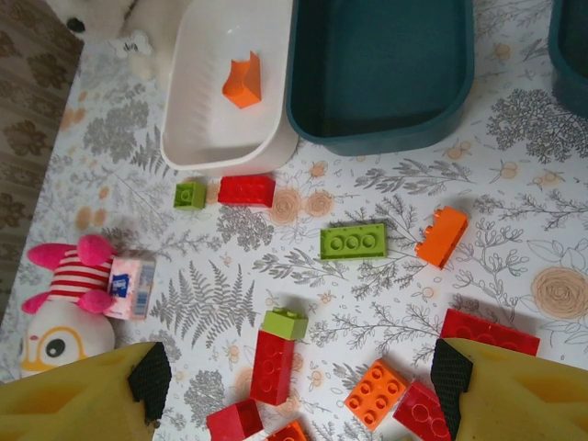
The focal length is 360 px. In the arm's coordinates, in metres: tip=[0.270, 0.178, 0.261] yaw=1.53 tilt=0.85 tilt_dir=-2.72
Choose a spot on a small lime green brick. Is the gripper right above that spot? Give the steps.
Small lime green brick: at (190, 193)
Going straight down, the gripper lands at: (431, 335)
Offset right in the picture ≈ -0.255 m
Offset up in the picture ≈ 0.168 m
Picture right, in the arm's axes = (cos(yaw), sin(yaw)) = (cos(1.53), sin(1.53)) = (0.041, 0.999)
Picture up, in the arm's axes = (-sin(yaw), cos(yaw)) = (-0.999, 0.041)
Move = offset right * picture right + offset up * picture up = -0.255 * (0.041, 0.999) + 0.168 * (-0.999, 0.041) = (-0.178, -0.248) m
Goal = tip + move = (0.270, 0.178) + (-0.178, -0.248) = (0.092, -0.070) m
Distance to move = sqrt((-0.178)^2 + (-0.248)^2) = 0.305 m
Lined up (within 0.02 m)? 0.305 >= 0.02, so no
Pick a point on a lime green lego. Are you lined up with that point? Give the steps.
Lime green lego: at (362, 241)
Going straight down, the gripper lands at: (431, 335)
Offset right in the picture ≈ -0.050 m
Offset up in the picture ≈ 0.086 m
Picture right, in the arm's axes = (cos(yaw), sin(yaw)) = (cos(1.53), sin(1.53)) = (0.041, 0.999)
Picture up, in the arm's axes = (-sin(yaw), cos(yaw)) = (-0.999, 0.041)
Move = offset right * picture right + offset up * picture up = -0.050 * (0.041, 0.999) + 0.086 * (-0.999, 0.041) = (-0.088, -0.046) m
Goal = tip + move = (0.270, 0.178) + (-0.088, -0.046) = (0.182, 0.132) m
Distance to move = sqrt((-0.088)^2 + (-0.046)^2) = 0.099 m
Lined up (within 0.02 m)? 0.099 >= 0.02, so no
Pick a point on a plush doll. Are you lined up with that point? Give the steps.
Plush doll: at (68, 331)
Going straight down, the gripper lands at: (431, 335)
Offset right in the picture ≈ -0.392 m
Offset up in the picture ≈ 0.008 m
Picture right, in the arm's axes = (cos(yaw), sin(yaw)) = (cos(1.53), sin(1.53)) = (0.041, 0.999)
Picture up, in the arm's axes = (-sin(yaw), cos(yaw)) = (-0.999, 0.041)
Move = offset right * picture right + offset up * picture up = -0.392 * (0.041, 0.999) + 0.008 * (-0.999, 0.041) = (-0.024, -0.391) m
Goal = tip + move = (0.270, 0.178) + (-0.024, -0.391) = (0.246, -0.213) m
Distance to move = sqrt((-0.024)^2 + (-0.391)^2) = 0.392 m
Lined up (within 0.02 m)? 0.392 >= 0.02, so no
